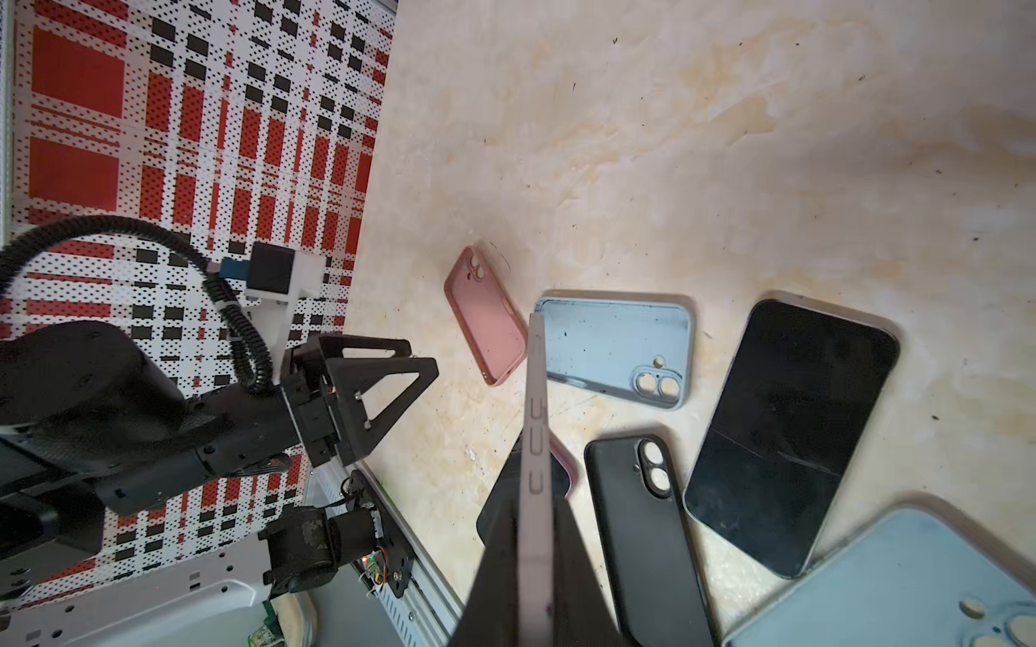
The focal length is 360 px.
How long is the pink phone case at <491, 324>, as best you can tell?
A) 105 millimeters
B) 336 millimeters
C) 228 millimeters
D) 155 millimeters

D

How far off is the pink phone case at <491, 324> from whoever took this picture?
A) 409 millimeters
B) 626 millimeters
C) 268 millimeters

A

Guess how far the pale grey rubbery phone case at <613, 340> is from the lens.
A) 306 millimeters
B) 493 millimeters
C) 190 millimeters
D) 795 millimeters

A

